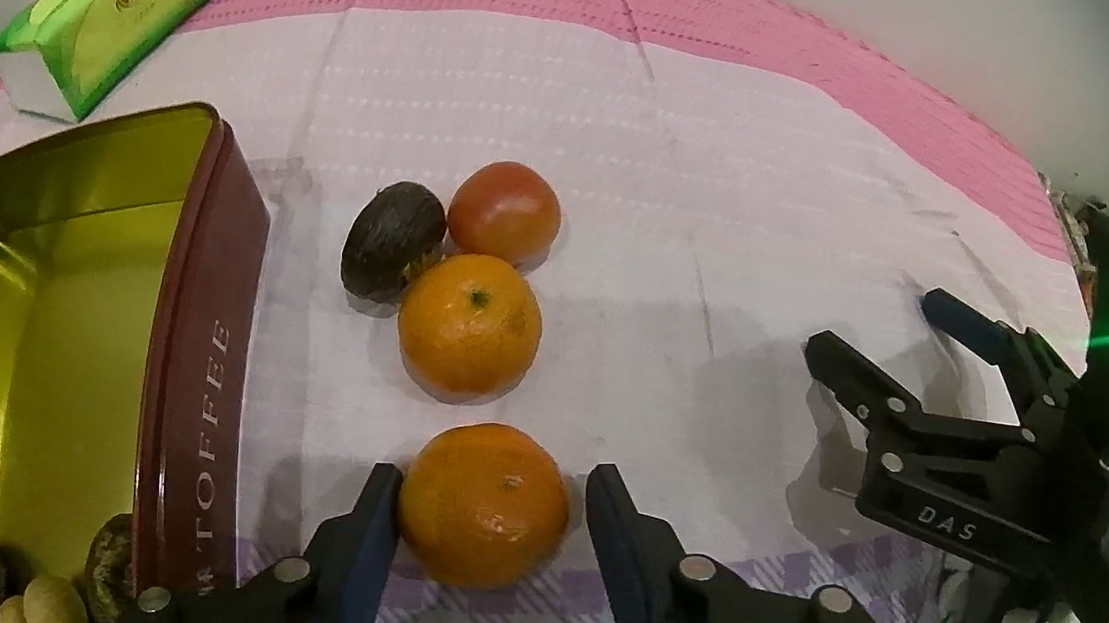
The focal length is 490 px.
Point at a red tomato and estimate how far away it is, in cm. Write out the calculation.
Pixel: (503, 213)
Edge pixels: (453, 198), (560, 224)
Apparent size = √((560 - 453)² + (224 - 198)²) = 110 px
Physical size ≈ 3.2 cm
Distance from the camera = focal length × physical size / apparent size = 490 × 3.2 / 110 = 14.3 cm
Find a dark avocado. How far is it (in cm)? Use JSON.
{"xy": [393, 241], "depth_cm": 12.2}
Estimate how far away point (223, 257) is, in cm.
11.7
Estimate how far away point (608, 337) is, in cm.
15.0
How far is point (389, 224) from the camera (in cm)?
12.2
